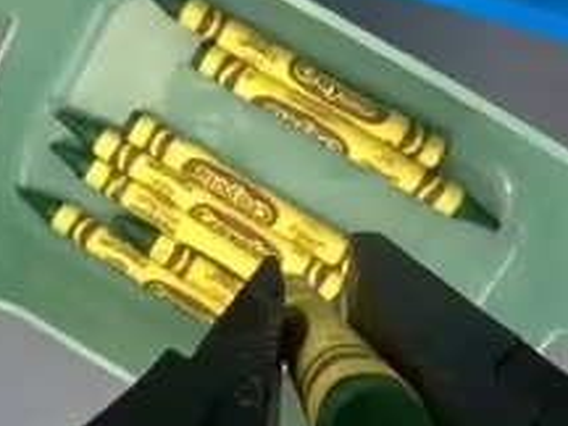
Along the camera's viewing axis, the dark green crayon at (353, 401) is 6.9 cm out.
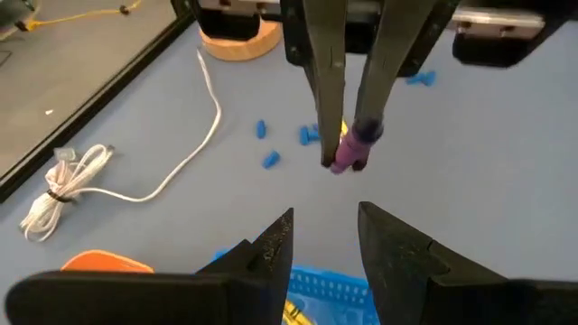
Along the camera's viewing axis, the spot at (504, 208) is 31.0 cm out.
